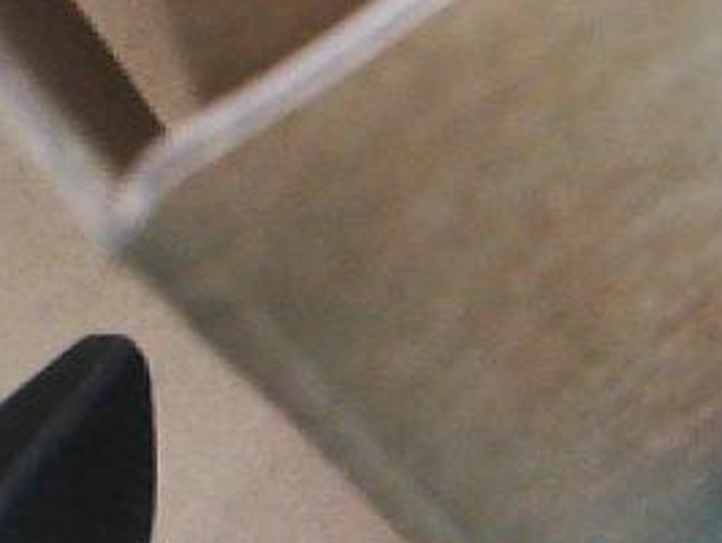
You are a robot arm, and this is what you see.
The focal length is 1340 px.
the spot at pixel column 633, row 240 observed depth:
0.08 metres
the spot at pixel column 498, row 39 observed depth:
0.06 metres
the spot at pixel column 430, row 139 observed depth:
0.06 metres
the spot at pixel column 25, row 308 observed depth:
0.28 metres
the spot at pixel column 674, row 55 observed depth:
0.07 metres
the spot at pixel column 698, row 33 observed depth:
0.07 metres
